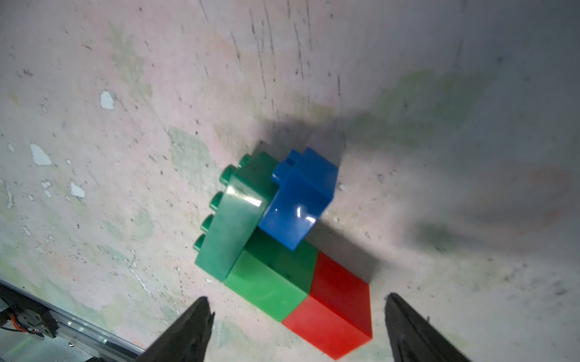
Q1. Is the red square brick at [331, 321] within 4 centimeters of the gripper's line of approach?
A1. yes

